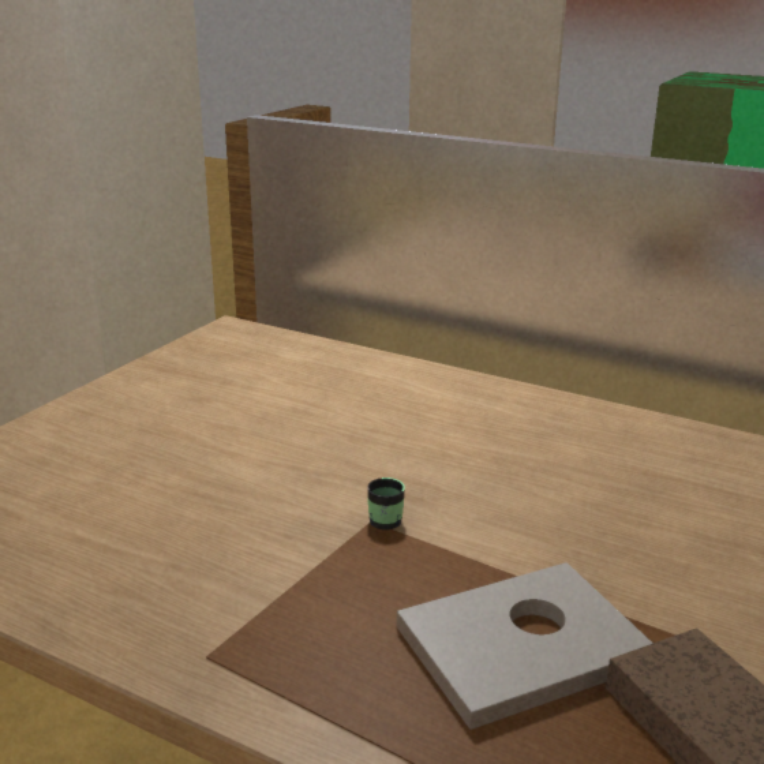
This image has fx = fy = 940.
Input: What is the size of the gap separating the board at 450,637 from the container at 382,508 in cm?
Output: 11
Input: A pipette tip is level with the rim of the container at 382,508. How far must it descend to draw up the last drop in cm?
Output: 3
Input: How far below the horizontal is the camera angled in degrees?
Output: 25
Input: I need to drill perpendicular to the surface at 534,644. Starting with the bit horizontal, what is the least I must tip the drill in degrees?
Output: 90
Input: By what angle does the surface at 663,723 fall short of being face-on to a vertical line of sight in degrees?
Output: 89
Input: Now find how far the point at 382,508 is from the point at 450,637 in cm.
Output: 16
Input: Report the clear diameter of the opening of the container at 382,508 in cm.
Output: 3
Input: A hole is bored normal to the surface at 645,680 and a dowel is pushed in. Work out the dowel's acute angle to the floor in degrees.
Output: 89
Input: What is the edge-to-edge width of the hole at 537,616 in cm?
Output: 4
